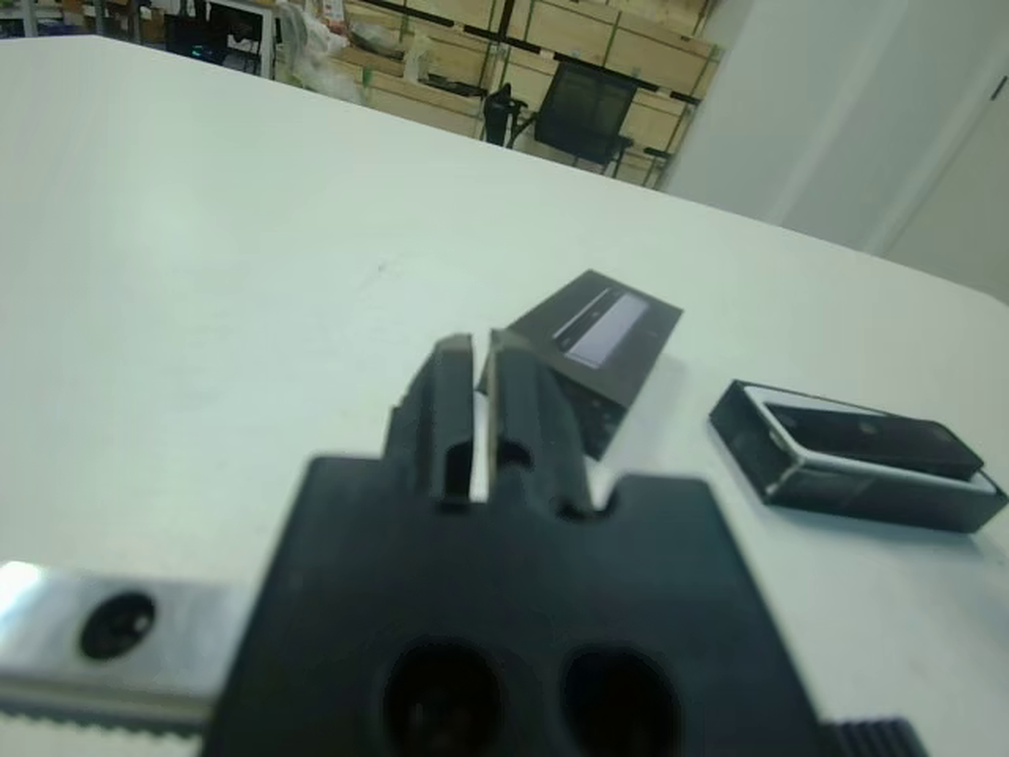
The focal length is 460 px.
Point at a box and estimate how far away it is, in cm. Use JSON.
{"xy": [601, 331], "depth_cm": 19.4}
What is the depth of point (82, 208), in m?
0.225
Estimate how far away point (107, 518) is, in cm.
11.2
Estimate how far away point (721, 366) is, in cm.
25.7
